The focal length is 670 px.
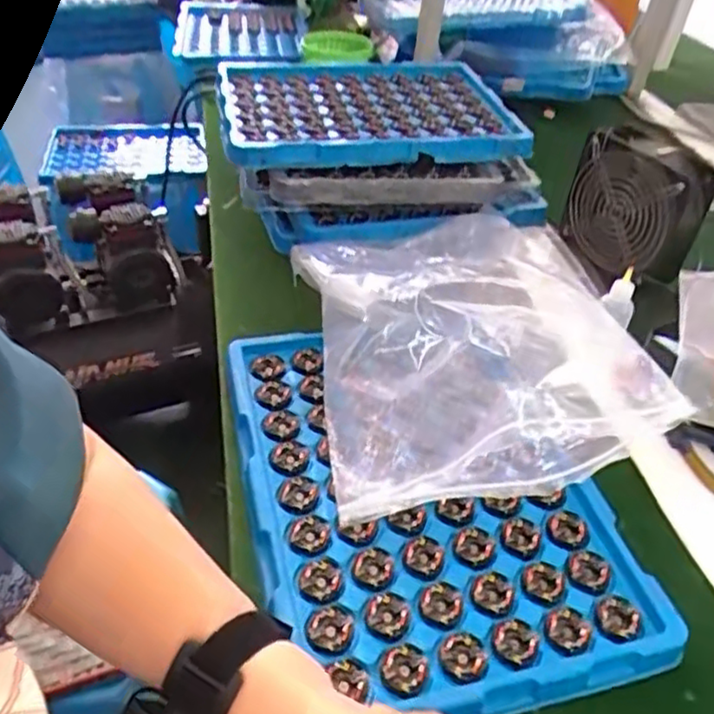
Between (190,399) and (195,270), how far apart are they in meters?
0.30

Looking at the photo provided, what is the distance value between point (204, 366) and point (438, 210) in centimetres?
85.6

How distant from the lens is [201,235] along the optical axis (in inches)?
54.60

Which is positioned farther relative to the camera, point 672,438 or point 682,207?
point 682,207

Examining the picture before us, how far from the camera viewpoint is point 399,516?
0.52m

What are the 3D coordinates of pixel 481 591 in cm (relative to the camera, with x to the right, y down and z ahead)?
(8.9, 16.8, 48.0)

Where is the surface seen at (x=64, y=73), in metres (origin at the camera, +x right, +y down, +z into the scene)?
(-0.929, -0.901, 2.127)

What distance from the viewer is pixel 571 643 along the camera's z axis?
0.46 meters

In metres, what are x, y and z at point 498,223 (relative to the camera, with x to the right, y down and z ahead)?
(0.163, -0.153, 0.773)

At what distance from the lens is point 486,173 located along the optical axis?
80.6cm

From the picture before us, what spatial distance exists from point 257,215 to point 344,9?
33.47 inches

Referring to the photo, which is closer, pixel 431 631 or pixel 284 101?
pixel 431 631

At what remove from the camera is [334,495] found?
21.06 inches

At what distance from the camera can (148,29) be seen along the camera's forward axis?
2040 mm

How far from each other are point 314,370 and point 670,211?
445 mm

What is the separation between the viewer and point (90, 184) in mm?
1263

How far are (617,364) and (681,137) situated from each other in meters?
0.88

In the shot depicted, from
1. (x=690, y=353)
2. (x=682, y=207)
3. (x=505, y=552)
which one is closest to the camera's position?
(x=505, y=552)

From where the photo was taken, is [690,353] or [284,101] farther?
[284,101]

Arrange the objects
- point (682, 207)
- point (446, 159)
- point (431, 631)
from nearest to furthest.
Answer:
1. point (431, 631)
2. point (682, 207)
3. point (446, 159)

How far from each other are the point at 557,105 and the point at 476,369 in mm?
768

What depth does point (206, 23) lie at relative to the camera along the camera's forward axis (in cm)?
137.1

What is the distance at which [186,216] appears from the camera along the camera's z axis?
56.20 inches
